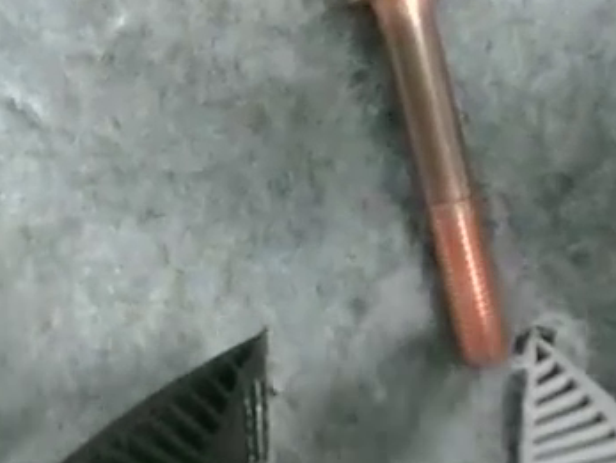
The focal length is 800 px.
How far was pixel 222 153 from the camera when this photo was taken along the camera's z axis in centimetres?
15.5

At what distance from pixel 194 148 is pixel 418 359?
5.9 centimetres

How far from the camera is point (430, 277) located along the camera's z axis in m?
0.151

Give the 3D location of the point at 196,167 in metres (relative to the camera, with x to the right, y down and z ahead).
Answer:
(-0.022, -0.013, 0.156)

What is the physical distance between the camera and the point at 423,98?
141 mm

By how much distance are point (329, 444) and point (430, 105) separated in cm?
6.8

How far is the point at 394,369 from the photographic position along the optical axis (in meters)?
0.154

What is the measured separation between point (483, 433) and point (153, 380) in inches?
2.60

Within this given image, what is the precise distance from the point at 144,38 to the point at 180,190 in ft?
0.099

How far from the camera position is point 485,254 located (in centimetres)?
14.5

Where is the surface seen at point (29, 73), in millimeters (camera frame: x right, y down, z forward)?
(-56, -32, 160)

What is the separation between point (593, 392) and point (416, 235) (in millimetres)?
51

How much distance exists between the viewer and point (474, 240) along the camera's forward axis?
0.471 ft

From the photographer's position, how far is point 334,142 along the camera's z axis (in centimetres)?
15.1

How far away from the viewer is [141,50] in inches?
6.12

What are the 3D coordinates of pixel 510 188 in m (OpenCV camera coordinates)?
(0.037, -0.008, 0.147)

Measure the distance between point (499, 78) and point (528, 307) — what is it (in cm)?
4.2

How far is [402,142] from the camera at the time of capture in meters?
0.149
